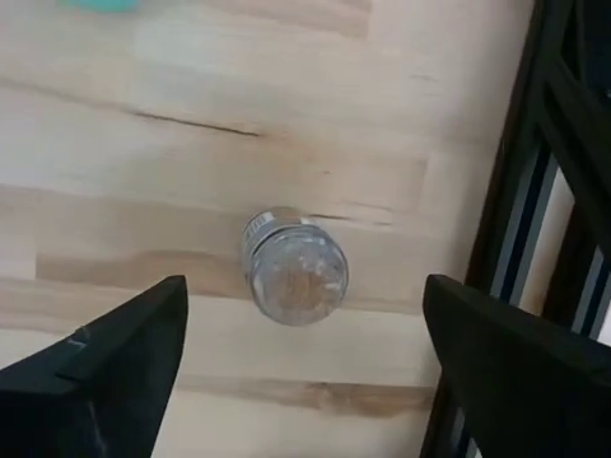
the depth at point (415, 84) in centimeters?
20.9

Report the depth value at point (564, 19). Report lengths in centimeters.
19.5

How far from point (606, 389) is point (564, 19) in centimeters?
19.4

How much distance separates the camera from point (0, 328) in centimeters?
19.5

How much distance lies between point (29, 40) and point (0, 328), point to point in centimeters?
13.8

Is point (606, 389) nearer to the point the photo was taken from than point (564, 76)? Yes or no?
yes

